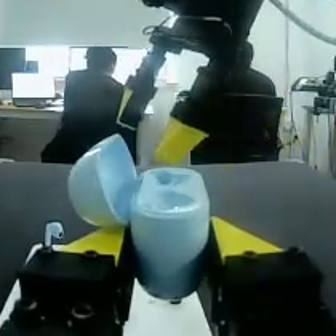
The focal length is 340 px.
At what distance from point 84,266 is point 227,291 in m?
0.038

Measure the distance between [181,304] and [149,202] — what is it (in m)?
0.184

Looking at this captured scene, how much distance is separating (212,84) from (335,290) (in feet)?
0.721

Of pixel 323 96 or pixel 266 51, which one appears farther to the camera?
pixel 266 51

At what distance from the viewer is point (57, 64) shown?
2417mm

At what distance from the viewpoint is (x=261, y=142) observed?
1802 mm

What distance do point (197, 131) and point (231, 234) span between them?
0.132 metres

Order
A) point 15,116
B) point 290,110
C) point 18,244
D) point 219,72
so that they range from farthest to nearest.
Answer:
point 290,110, point 15,116, point 18,244, point 219,72

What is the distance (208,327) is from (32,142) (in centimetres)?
258.8

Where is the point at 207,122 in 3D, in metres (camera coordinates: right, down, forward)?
(0.027, -0.032, 0.233)

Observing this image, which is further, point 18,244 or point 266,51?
point 266,51

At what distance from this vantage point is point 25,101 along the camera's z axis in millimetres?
2171

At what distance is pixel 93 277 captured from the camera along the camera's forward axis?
3.17 inches

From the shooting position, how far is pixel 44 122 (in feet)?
8.267

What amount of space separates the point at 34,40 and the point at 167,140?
106.08 inches

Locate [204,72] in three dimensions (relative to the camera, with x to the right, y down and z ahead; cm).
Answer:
(2.6, -6.7, 23.1)

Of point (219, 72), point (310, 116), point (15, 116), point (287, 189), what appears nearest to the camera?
point (219, 72)

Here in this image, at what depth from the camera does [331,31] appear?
2624mm

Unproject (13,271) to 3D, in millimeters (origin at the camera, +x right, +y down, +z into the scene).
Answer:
(-149, 108, 298)

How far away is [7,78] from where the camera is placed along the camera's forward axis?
7.416 feet

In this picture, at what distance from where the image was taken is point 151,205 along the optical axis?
0.361 feet

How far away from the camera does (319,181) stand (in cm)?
59.7
